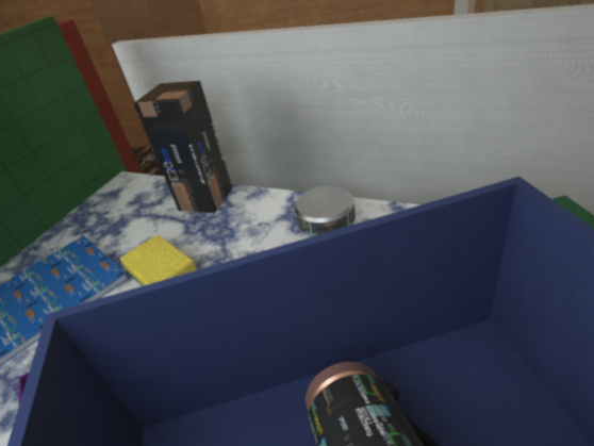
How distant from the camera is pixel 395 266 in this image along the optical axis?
353 mm

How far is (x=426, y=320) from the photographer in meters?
0.409

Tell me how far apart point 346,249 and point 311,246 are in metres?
0.030

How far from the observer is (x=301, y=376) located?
1.349 ft

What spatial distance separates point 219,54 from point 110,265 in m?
0.404

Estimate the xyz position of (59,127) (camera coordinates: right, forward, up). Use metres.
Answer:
(-0.413, 0.710, 0.166)

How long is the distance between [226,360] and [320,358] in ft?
0.305

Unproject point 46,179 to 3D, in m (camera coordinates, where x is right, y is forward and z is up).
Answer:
(-0.430, 0.700, 0.075)

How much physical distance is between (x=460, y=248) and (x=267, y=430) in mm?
237

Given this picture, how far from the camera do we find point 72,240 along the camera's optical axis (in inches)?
26.67

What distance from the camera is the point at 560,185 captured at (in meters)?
0.636

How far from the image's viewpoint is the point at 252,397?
405 millimetres

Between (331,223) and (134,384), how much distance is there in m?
0.312

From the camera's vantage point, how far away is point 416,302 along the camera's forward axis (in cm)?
38.9

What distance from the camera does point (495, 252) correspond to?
0.376m

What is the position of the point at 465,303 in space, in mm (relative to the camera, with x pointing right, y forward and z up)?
(164, 409, -79)

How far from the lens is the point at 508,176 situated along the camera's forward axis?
65.8cm
